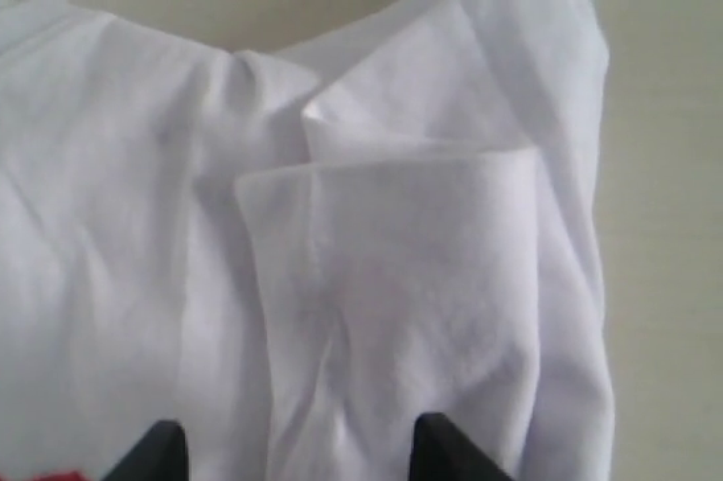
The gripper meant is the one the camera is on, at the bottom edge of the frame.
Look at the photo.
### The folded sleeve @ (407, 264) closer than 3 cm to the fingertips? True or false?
false

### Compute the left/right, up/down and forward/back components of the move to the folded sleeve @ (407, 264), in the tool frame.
right 2.6 cm, then up 2.5 cm, then forward 4.0 cm

